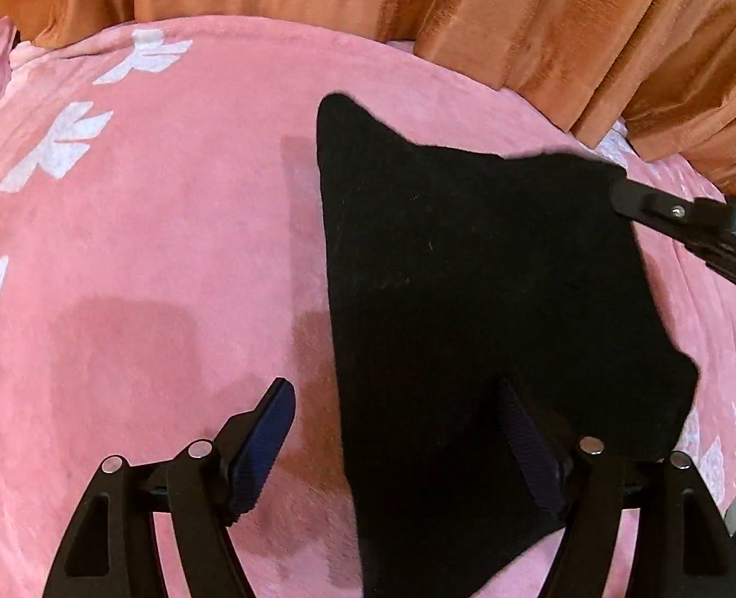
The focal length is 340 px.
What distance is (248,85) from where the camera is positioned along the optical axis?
0.237 meters

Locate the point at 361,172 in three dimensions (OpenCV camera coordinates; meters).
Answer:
(-0.004, -0.057, 0.145)

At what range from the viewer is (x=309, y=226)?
0.602ft

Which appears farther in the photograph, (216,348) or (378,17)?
(378,17)

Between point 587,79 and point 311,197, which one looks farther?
point 587,79

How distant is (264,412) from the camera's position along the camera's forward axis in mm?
92

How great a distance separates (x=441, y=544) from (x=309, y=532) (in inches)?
2.06

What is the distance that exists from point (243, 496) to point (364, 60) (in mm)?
371

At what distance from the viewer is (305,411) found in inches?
5.39

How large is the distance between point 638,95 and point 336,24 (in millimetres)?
547

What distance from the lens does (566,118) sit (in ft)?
1.078

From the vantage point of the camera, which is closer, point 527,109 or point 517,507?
point 517,507

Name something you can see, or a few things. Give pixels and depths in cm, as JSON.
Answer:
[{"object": "pink blanket", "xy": [147, 261], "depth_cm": 15.0}, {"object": "small black cloth", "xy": [477, 289], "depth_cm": 12.7}]

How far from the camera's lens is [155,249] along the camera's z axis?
154 millimetres

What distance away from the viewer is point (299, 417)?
0.135m

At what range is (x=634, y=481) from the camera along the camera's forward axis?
54mm

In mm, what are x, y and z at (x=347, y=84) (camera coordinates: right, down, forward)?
(-22, -196, 266)

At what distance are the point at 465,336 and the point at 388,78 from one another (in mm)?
288
